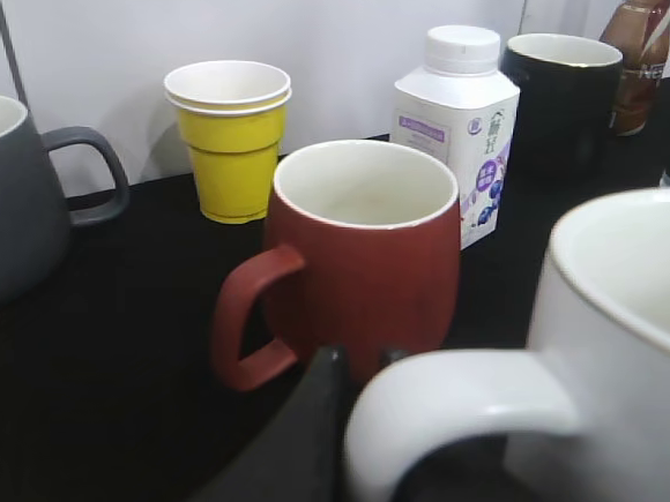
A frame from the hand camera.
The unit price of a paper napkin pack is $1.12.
[request] Could you estimate how far the reddish-brown mug near column 365, row 259 is from the camera?
[reply] Around 208 millimetres.
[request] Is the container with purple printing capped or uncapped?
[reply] Capped
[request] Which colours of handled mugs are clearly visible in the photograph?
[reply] Red, white and dark grey
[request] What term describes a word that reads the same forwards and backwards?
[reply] A palindrome
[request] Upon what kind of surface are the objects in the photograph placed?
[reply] The objects are placed on a dark, black surface.
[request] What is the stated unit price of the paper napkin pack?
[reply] The stated unit price is $1.12.
